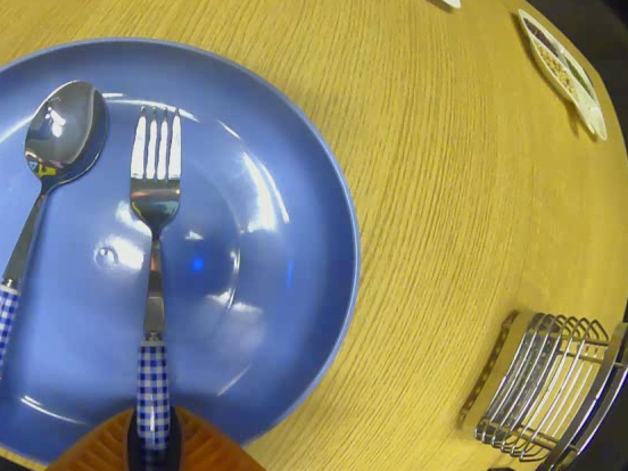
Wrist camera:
the fork seen at x=155, y=217 or point x=379, y=110 farther away ... Point x=379, y=110
camera depth of the spoon seen at x=41, y=206 ... 13 cm
the round blue plate seen at x=284, y=183 depth (from camera) ... 17 cm
camera-to-point x=336, y=23 distance ... 21 cm
point x=51, y=114 observed depth ... 12 cm
point x=242, y=183 observed depth ... 16 cm
point x=312, y=410 depth from viewpoint ... 18 cm
depth reading for point x=69, y=192 ... 14 cm
